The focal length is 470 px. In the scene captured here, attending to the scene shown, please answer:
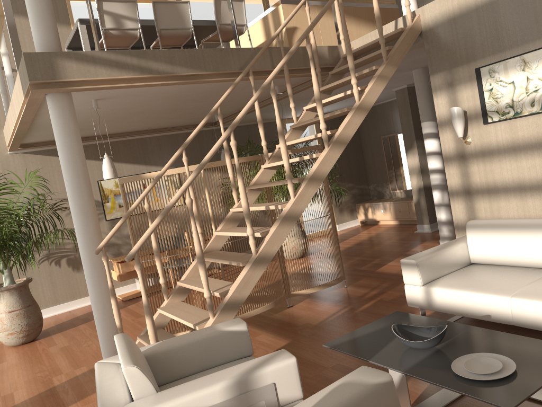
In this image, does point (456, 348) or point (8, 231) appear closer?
point (456, 348)

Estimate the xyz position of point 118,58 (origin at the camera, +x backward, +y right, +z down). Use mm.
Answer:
(-3989, -1293, -1235)

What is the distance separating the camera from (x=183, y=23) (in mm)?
5280

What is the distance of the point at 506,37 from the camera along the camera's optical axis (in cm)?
380

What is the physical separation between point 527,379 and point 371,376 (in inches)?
32.7

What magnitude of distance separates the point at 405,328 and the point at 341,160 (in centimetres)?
720

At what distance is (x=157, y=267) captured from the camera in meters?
3.97

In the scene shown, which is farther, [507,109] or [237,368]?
[507,109]

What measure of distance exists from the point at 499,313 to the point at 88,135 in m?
5.98

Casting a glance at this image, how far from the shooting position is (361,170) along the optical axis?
10070 millimetres

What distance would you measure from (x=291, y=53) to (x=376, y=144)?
6.44m

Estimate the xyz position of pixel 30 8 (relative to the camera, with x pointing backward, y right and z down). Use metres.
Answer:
(-3.79, -1.94, -1.57)

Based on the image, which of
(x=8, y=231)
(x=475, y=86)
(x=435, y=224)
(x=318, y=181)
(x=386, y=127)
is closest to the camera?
(x=318, y=181)

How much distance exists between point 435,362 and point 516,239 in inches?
61.5

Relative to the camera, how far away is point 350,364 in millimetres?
3336

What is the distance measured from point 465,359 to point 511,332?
46.7 inches

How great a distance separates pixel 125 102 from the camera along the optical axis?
507cm

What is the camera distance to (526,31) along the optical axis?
3659mm

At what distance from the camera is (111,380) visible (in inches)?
92.0

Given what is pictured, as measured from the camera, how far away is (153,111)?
19.6 feet

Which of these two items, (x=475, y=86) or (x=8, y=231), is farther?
(x=8, y=231)

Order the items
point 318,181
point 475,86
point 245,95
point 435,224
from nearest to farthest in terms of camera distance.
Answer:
point 318,181 → point 475,86 → point 245,95 → point 435,224

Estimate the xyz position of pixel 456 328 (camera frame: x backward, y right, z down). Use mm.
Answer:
(-2875, 1136, 763)
